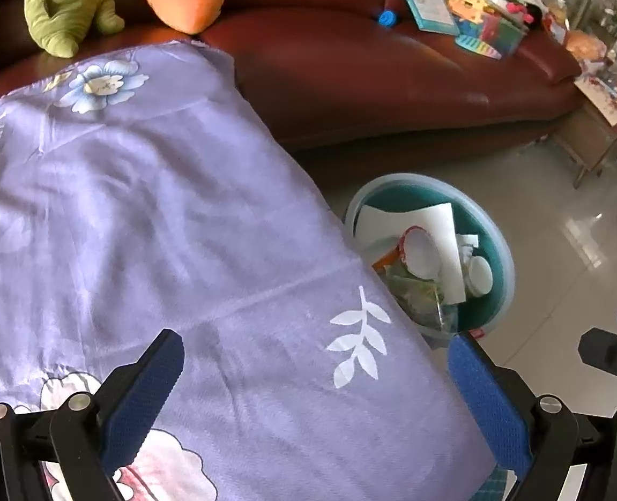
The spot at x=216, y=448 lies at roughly 17 centimeters from the camera.
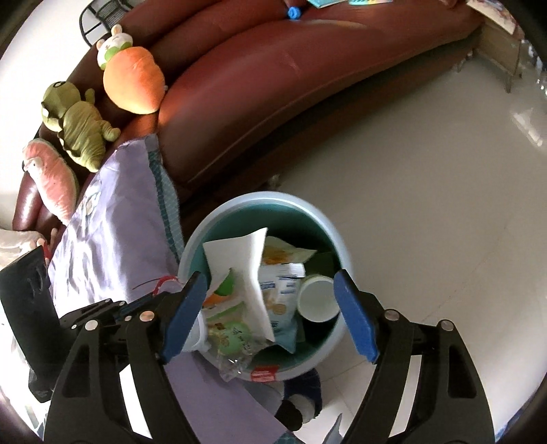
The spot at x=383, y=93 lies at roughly 53 centimeters from the camera.
